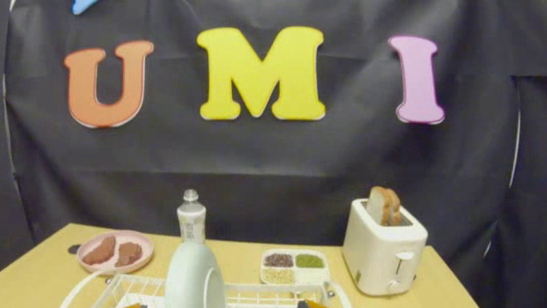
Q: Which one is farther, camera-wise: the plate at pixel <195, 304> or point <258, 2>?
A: point <258, 2>
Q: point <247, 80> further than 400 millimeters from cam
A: yes
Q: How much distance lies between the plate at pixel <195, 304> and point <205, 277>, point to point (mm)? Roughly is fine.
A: 55 millimeters
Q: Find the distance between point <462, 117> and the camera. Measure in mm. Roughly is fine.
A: 837 millimeters
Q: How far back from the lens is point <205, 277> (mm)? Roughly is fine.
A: 333 millimeters
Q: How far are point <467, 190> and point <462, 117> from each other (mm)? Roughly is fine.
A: 276 millimeters
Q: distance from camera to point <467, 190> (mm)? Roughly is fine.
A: 862 millimeters
